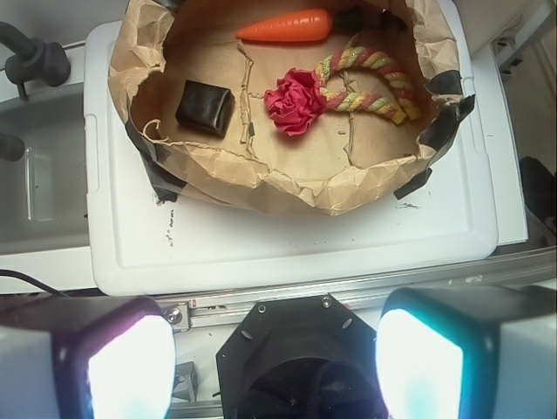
### What's the 3D distance the black box at pixel [207, 108] to the white lid at pixel [288, 245], in millimeters? Answer in JSON.
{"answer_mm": 151}

### Estimate the distance from the camera to the black box at pixel [207, 108]. [millimeters] Answer in JSON.
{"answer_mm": 267}

### How far is the point at [493, 178] located from the point at [188, 103], in millimeters? Answer in JSON.
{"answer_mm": 321}

### Distance of the point at [188, 103] from the lens, in millimeters? Answer in JSON.
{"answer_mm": 269}

### What's the distance to the white lid at pixel [288, 245] from the camera position, in millimeters? Answer in JSON.
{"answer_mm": 281}

